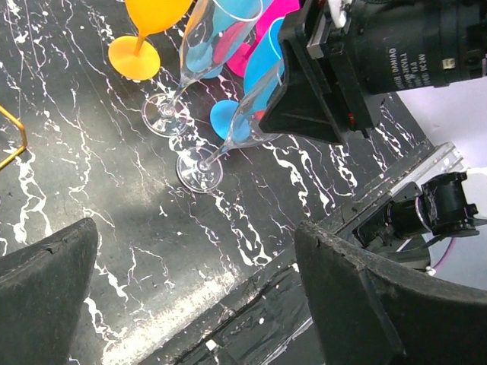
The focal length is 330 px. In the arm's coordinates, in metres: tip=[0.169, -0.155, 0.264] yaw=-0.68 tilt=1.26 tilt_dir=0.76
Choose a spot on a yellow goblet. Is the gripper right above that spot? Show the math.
Yellow goblet: pixel (155, 14)
Going straight down, the gripper lands at: (109, 274)
Offset right in the image: about 0.005 m
Offset up in the image: about 0.266 m
Image right, in the arm's axes = (cos(yaw), sin(yaw)) = (cos(-0.68), sin(-0.68)) = (0.778, -0.629)
Image up, in the arm's axes = (-sin(yaw), cos(yaw)) = (0.629, 0.778)
Move = offset right * image right + offset up * image up = 0.005 * (0.778, -0.629) + 0.266 * (0.629, 0.778) = (0.171, 0.204) m
New position = tip + move = (0.169, -0.155) + (0.171, 0.204) = (0.340, 0.049) m
Distance to move = sqrt(0.171^2 + 0.204^2) = 0.266 m
Lined up (within 0.02 m)? 0.266 >= 0.02, so no
